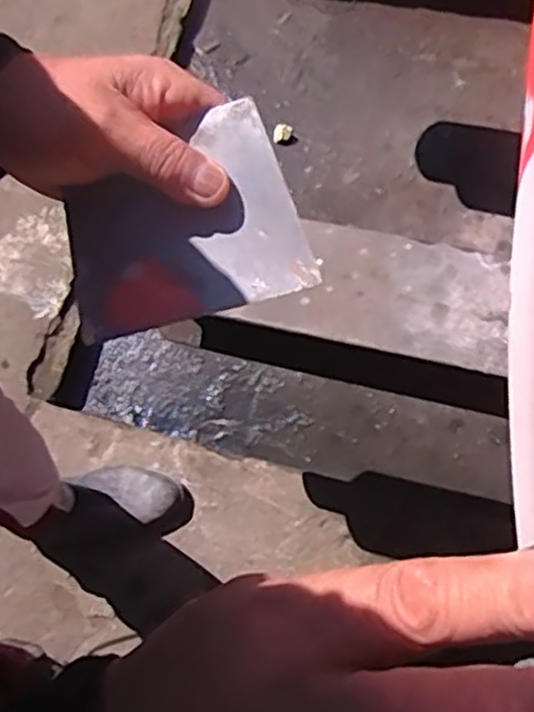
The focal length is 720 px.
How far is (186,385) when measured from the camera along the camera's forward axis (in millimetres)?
1267

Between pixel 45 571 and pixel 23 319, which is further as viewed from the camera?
pixel 23 319

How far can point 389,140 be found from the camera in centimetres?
135.4

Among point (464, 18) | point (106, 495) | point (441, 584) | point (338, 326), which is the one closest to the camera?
point (441, 584)

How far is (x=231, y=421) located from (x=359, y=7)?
33.96 inches

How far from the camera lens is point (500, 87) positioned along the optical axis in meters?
1.371

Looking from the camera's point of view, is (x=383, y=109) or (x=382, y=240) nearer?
(x=382, y=240)

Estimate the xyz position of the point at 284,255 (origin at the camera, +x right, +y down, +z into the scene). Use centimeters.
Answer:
(0.8, -4.5, 32.6)

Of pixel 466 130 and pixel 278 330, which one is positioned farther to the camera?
pixel 466 130

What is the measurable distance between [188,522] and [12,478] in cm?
33.9

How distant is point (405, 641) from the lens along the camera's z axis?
166 mm

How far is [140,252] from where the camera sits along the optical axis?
34.5 centimetres

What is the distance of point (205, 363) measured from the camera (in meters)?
1.279

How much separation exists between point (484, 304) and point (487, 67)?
84.4 cm

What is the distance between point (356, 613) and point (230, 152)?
22.1cm

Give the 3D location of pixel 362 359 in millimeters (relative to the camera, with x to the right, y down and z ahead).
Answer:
(99, 4, 752)

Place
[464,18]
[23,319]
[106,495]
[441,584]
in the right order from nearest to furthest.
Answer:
[441,584], [106,495], [23,319], [464,18]

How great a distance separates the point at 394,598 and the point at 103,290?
0.755ft

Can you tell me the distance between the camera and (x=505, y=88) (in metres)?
1.367

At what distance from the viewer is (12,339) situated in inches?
48.82

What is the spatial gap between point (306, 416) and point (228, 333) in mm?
405

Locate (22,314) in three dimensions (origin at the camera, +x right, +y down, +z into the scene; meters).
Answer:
(-0.424, -0.072, 1.257)

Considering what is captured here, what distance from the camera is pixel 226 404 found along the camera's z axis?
1250 mm
